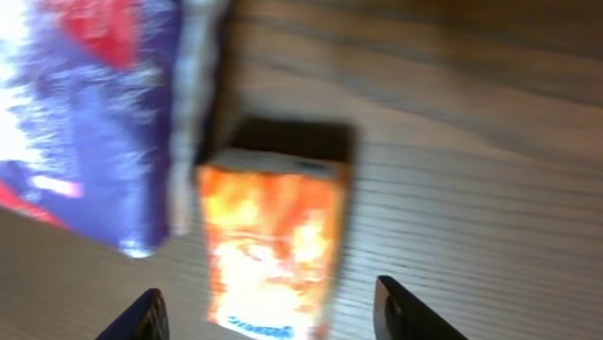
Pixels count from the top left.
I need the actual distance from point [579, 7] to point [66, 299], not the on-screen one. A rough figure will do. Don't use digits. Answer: twenty-eight centimetres
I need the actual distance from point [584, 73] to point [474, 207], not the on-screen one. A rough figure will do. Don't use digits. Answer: six centimetres
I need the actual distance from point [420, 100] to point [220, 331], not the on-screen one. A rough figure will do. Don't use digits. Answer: fifteen centimetres
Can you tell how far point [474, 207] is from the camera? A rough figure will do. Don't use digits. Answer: sixteen centimetres
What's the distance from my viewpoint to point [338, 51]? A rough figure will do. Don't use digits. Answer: fifteen centimetres
